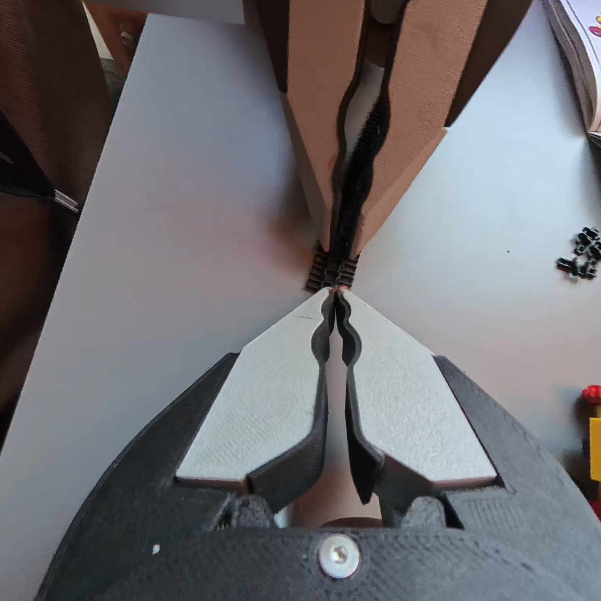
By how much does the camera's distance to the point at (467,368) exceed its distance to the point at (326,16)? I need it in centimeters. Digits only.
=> 3.0
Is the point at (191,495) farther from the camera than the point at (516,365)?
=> no
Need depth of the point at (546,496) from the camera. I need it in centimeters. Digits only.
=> 5.4
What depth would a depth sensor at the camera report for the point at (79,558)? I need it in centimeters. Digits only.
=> 5.4
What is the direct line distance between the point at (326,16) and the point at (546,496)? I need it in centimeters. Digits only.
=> 14.8
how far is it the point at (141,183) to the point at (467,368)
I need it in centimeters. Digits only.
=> 18.1
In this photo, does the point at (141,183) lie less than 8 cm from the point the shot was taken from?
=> no
